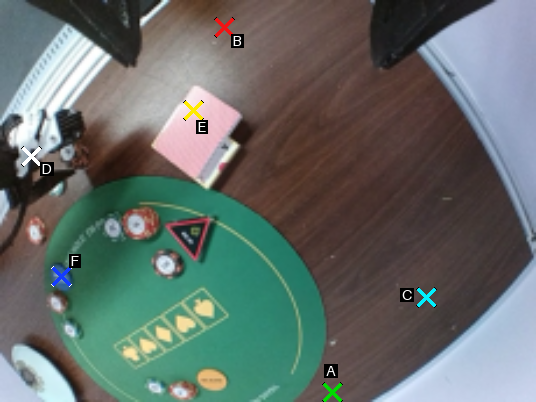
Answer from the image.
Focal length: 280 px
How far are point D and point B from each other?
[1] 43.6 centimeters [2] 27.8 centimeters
2

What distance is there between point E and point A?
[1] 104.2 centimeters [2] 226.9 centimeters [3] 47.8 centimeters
3

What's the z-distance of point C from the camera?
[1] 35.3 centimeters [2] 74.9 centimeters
1

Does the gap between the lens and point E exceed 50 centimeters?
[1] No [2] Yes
1

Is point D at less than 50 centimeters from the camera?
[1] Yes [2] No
1

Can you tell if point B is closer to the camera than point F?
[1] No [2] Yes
2

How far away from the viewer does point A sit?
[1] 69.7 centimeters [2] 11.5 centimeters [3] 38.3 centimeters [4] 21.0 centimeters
3

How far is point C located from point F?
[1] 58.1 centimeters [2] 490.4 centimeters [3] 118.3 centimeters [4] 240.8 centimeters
1

